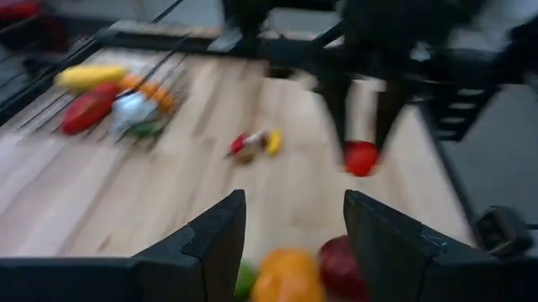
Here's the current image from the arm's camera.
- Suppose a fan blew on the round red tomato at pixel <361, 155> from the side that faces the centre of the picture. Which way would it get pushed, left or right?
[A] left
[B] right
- [B]
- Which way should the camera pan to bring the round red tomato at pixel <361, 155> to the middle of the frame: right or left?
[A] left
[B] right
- [B]
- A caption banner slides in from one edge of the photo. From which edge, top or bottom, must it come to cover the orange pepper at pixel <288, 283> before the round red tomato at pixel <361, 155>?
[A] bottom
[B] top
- [A]
